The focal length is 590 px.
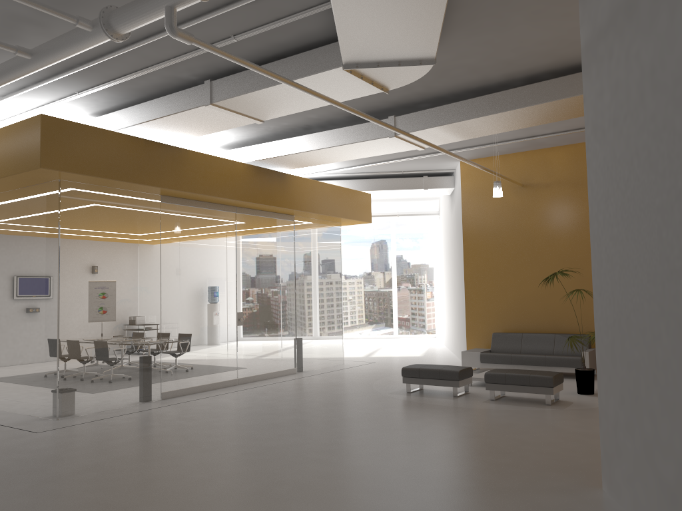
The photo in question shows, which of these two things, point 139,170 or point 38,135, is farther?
point 139,170

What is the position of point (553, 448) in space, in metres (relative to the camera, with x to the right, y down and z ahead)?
(2.17, 1.97, 6.04)

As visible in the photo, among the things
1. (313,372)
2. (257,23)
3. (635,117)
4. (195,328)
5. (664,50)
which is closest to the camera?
(664,50)

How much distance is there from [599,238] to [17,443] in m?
6.49

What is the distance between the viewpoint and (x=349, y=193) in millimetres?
13309

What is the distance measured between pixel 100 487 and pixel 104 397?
3.72 meters

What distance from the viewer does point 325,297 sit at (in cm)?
1316

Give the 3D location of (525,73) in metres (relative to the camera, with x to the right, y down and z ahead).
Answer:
(2.46, -2.43, 7.87)

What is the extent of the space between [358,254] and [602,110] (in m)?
16.8

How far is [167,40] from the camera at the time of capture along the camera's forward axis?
6.62m

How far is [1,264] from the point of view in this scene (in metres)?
8.95

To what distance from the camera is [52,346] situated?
8072 mm

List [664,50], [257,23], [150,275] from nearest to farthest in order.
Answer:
[664,50] → [257,23] → [150,275]

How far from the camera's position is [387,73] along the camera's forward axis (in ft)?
22.0

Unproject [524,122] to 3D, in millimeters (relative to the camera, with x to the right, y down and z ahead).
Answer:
(2664, -1939, 8577)

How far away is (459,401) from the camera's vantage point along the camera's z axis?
870cm

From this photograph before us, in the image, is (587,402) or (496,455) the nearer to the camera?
(496,455)

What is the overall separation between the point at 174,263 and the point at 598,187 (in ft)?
23.0

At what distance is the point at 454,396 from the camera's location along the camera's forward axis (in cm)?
909

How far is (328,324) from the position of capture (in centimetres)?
1318

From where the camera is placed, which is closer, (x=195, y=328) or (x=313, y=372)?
(x=195, y=328)

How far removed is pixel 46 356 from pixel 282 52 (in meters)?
5.21

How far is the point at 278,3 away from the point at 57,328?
206 inches
